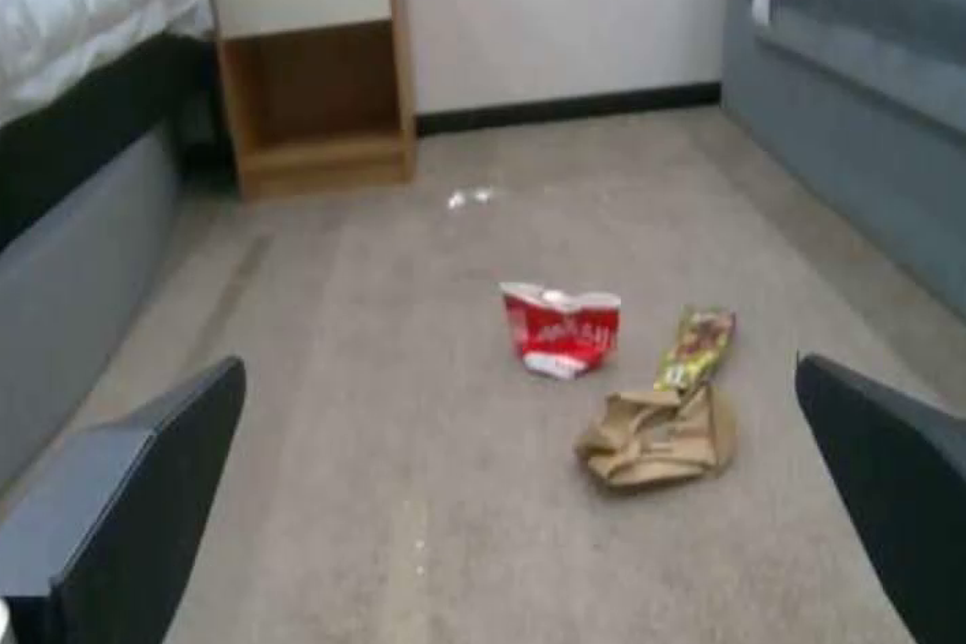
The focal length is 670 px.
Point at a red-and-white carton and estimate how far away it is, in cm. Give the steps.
Position in the image: (562, 329)
Opposite edges: (509, 326), (615, 339)
Size in the image = sqrt((615 - 509)^2 + (339 - 326)^2) = 107 px
Real size ≈ 14.6 cm
Depth = focal length * real size / size in the image = 670 * 14.6 / 107 = 91.4 cm
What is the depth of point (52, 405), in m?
0.882
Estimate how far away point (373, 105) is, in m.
1.770
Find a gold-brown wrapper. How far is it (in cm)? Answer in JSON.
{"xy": [697, 348], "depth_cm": 87.3}
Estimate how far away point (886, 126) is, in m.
1.001
